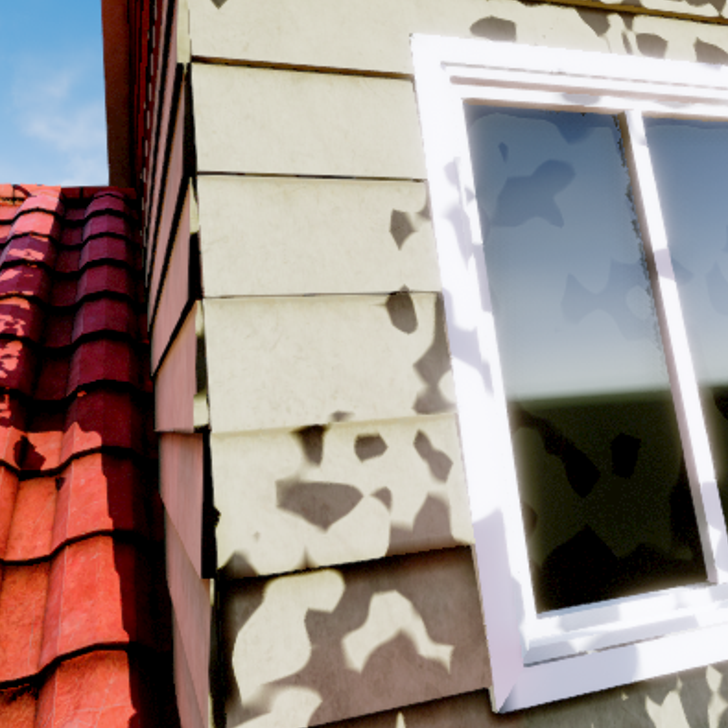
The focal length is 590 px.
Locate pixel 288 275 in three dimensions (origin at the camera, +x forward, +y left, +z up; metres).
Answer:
(1.13, 0.15, 0.18)

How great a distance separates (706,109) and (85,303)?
3.02 m

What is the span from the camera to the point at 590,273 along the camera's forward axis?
1.49 m

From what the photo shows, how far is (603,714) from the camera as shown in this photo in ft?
4.26

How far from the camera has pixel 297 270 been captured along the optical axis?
3.75 ft

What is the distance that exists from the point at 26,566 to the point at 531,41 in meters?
2.31

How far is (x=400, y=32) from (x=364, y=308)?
25.9 inches

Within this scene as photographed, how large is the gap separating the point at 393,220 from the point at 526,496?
0.65m

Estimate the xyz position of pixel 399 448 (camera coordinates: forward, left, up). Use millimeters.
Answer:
(1196, -60, -160)

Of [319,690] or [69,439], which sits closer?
[319,690]

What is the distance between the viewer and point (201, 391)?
1.07 m

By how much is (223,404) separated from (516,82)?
104cm

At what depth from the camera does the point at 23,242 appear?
3.61m

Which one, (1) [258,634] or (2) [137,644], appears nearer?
(1) [258,634]

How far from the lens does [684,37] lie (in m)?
1.64

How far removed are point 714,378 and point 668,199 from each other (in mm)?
462

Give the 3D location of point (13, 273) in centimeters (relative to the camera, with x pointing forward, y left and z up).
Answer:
(330, 214, 55)

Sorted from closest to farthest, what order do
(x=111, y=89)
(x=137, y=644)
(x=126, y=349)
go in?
(x=137, y=644) → (x=126, y=349) → (x=111, y=89)

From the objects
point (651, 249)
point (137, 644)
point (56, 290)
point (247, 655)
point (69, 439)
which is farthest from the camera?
point (56, 290)

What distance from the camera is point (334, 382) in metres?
1.15

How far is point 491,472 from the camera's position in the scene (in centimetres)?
125

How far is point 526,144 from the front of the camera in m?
1.46

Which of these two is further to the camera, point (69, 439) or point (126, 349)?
point (126, 349)
